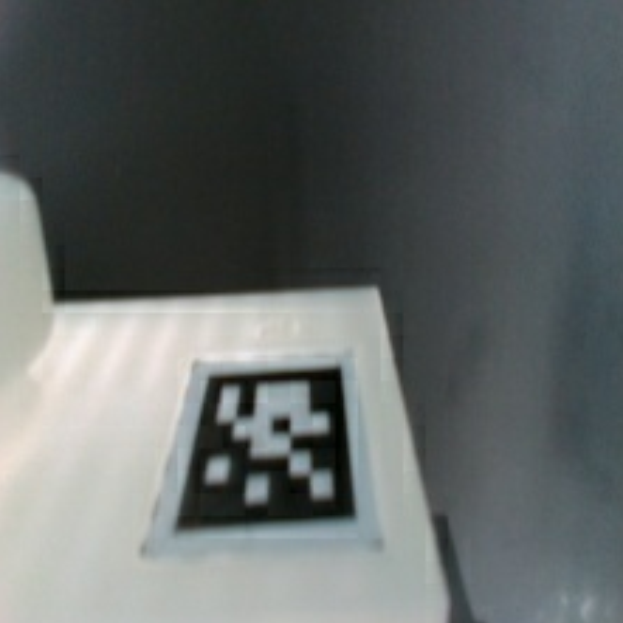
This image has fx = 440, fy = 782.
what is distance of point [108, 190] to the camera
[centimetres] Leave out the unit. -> 10.1
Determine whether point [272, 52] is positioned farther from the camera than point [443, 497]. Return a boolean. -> False
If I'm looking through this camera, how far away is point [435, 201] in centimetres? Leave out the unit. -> 10.0
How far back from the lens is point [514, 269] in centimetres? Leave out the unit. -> 10.3
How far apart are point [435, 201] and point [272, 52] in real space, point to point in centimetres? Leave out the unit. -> 4.0
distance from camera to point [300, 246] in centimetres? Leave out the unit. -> 10.3
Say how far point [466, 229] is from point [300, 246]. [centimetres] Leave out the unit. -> 3.8
